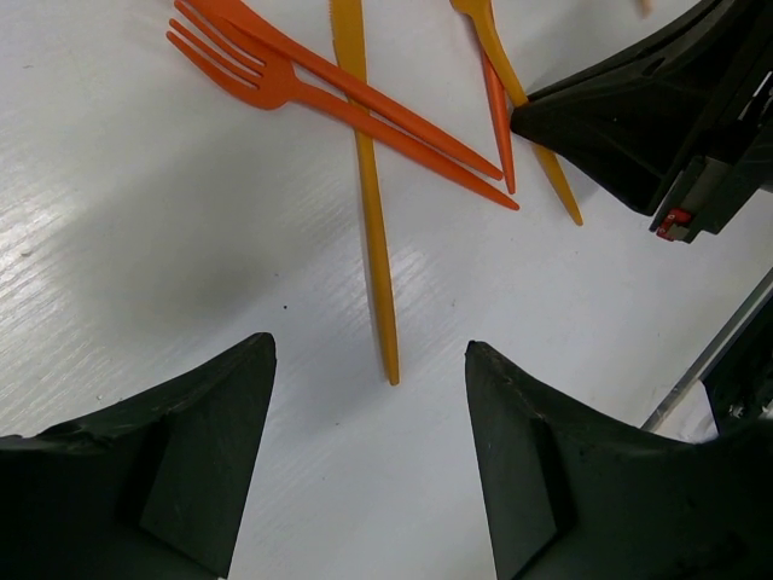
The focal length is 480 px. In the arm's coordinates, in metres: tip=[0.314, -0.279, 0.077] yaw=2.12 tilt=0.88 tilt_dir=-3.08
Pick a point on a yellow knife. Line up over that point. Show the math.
Yellow knife: pixel (371, 204)
Where the gripper would land: (301, 315)
Error right in the picture ≈ 0.030 m
Error up in the picture ≈ 0.047 m
Picture right, in the arm's axes = (cos(yaw), sin(yaw)) = (cos(2.12), sin(2.12)) = (-0.522, 0.853)
Picture up, in the arm's axes = (-sin(yaw), cos(yaw)) = (-0.853, -0.522)
Move = error right × picture right + error up × picture up = 0.030 × (-0.522, 0.853) + 0.047 × (-0.853, -0.522) = (-0.056, 0.001) m
New position = tip + move = (0.314, -0.279) + (-0.056, 0.001) = (0.258, -0.278) m
Length of the move = √((-0.056)² + 0.001²) = 0.056 m
Lined up to begin with (within 0.02 m)? 0.056 ≥ 0.02, so no
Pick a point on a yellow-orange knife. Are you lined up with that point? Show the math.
Yellow-orange knife: pixel (519, 99)
Where the gripper would land: (301, 315)
Error right in the picture ≈ 0.108 m
Error up in the picture ≈ 0.100 m
Picture right, in the arm's axes = (cos(yaw), sin(yaw)) = (cos(2.12), sin(2.12)) = (-0.522, 0.853)
Picture up, in the arm's axes = (-sin(yaw), cos(yaw)) = (-0.853, -0.522)
Move = error right × picture right + error up × picture up = 0.108 × (-0.522, 0.853) + 0.100 × (-0.853, -0.522) = (-0.142, 0.040) m
New position = tip + move = (0.314, -0.279) + (-0.142, 0.040) = (0.172, -0.239) m
Length of the move = √((-0.142)² + 0.040²) = 0.148 m
Lined up (within 0.02 m)? 0.148 ≥ 0.02, so no
